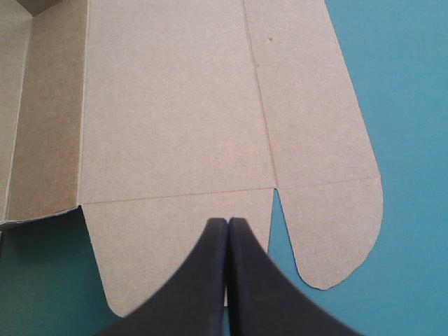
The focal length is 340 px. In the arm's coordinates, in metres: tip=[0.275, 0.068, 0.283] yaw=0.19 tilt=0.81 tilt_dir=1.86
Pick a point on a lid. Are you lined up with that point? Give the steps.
Lid: pixel (176, 260)
Going straight down, the gripper lands at: (247, 285)
Offset right in the image ≈ -0.058 m
Offset up in the image ≈ 0.017 m
Image right, in the arm's axes = (cos(yaw), sin(yaw)) = (cos(0.19), sin(0.19)) = (0.982, 0.189)
Image up, in the arm's axes = (-sin(yaw), cos(yaw)) = (-0.189, 0.982)
Move = offset right · image right + offset up · image up = -0.058 · (0.982, 0.189) + 0.017 · (-0.189, 0.982) = (-0.060, 0.006) m
New position = tip + move = (0.275, 0.068) + (-0.060, 0.006) = (0.215, 0.074) m
Length of the move = √((-0.060)² + 0.006²) = 0.060 m
Lined up (within 0.02 m)? 0.060 ≥ 0.02, so no
